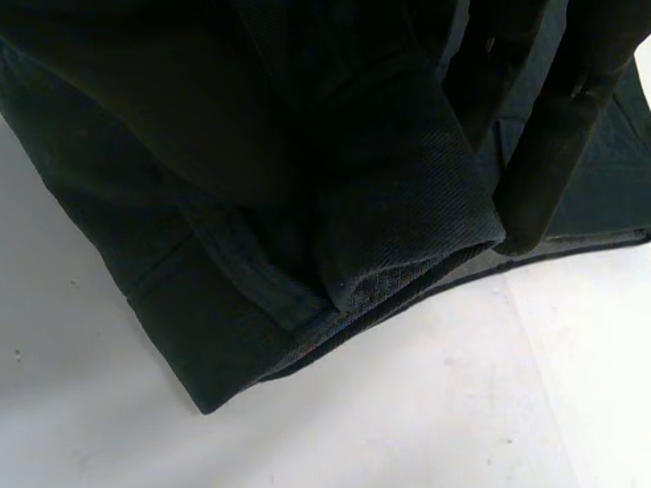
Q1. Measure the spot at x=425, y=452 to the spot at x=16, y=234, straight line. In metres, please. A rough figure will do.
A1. 0.15

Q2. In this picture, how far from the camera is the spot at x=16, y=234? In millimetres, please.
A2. 139

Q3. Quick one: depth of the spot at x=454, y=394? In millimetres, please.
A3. 204

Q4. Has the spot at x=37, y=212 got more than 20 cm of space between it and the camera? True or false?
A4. false

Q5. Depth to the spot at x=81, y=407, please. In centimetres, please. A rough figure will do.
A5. 14

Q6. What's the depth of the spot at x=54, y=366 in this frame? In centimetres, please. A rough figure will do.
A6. 14

